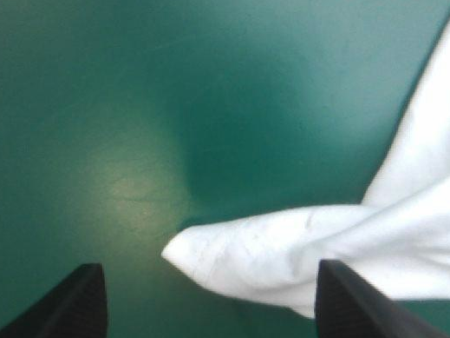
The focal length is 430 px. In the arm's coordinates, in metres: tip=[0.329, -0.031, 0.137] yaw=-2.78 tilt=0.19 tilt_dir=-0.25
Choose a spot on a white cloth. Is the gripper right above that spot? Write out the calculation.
White cloth: at (415, 237)
Spot straight below the gripper: (230, 229)
Offset right in the image ≈ 0.066 m
Offset up in the image ≈ 0.001 m
Image right, in the arm's axes = (cos(yaw), sin(yaw)) = (cos(-2.78), sin(-2.78)) = (-0.935, -0.354)
Image up, in the arm's axes = (-sin(yaw), cos(yaw)) = (0.354, -0.935)
Move = offset right * image right + offset up * image up = 0.066 * (-0.935, -0.354) + 0.001 * (0.354, -0.935) = (-0.061, -0.024) m
Target = tip + move = (0.329, -0.031) + (-0.061, -0.024) = (0.268, -0.055) m
Length of the move = sqrt((-0.061)^2 + (-0.024)^2) = 0.066 m
Lined up (within 0.02 m)? 0.066 >= 0.02, so no
